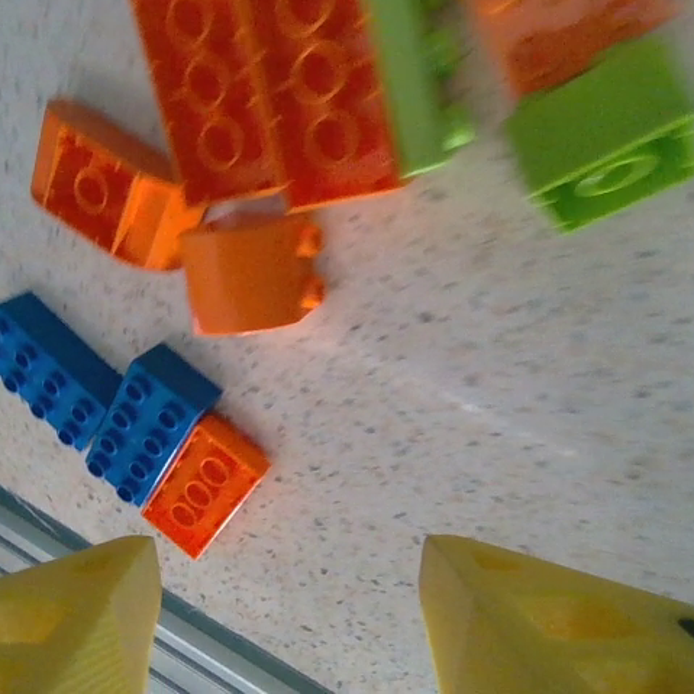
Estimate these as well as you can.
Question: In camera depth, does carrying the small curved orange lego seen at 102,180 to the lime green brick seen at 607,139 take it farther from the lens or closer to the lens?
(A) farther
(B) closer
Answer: B

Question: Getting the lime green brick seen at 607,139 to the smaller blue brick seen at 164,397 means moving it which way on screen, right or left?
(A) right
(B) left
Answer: B

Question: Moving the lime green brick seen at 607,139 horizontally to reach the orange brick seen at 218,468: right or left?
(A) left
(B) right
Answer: A

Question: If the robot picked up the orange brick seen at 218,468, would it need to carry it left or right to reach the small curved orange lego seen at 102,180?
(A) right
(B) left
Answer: B

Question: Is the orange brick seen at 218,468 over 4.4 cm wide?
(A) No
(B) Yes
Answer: A

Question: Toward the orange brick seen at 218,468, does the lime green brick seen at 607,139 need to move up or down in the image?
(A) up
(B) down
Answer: B

